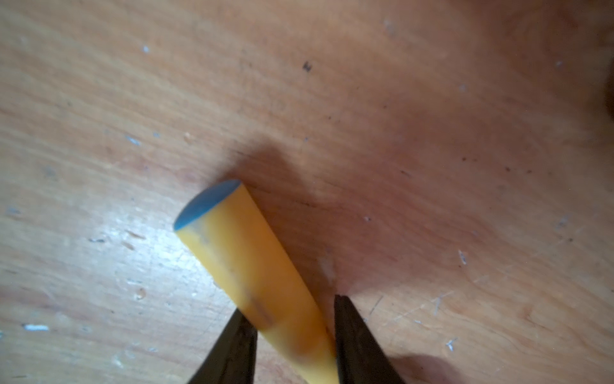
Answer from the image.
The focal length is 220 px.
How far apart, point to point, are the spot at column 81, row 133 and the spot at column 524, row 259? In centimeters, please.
About 19.6 cm
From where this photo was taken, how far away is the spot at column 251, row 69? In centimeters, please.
About 7.6 cm
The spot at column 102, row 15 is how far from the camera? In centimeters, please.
About 6.9 cm
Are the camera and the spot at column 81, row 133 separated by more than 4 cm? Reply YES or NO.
YES
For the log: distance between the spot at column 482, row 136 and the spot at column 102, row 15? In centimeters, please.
About 14.2 cm
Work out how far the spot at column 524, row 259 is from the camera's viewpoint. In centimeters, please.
About 10.4 cm
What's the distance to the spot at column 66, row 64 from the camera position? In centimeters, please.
About 7.2 cm
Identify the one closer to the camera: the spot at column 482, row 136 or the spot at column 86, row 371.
The spot at column 482, row 136
